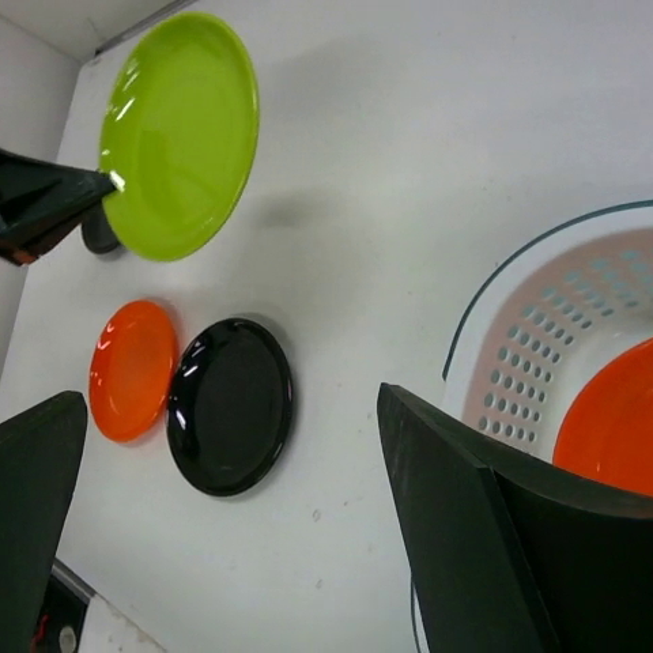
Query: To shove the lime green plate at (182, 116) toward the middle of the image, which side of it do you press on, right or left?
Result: Left.
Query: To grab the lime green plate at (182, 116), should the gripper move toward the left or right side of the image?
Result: Left.
